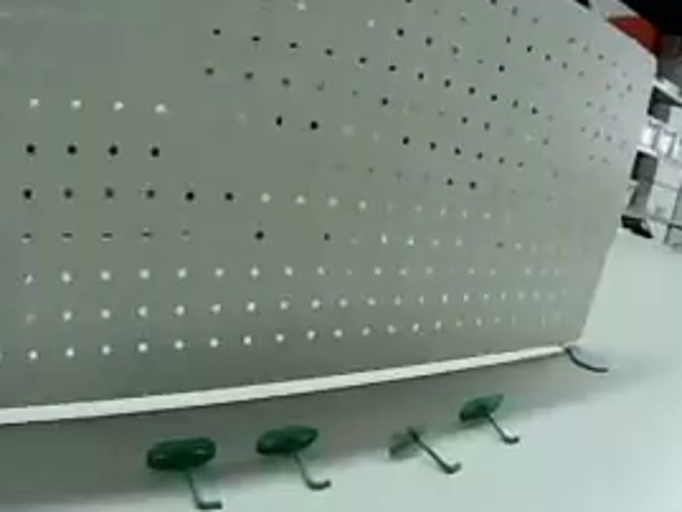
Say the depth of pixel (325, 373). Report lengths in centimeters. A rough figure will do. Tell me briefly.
In camera coordinates, pixel (325, 373) has a depth of 43 cm.

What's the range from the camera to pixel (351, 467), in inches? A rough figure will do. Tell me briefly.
The depth of pixel (351, 467) is 13 in.

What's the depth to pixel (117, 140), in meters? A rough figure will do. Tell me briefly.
The distance between the lens and pixel (117, 140) is 0.29 m.

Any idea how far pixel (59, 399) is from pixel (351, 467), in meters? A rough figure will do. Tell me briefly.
Pixel (351, 467) lies at a distance from pixel (59, 399) of about 0.21 m.

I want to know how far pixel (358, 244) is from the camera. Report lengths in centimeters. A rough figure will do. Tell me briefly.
Pixel (358, 244) is at a depth of 40 cm.

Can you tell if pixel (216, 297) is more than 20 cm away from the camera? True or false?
True.

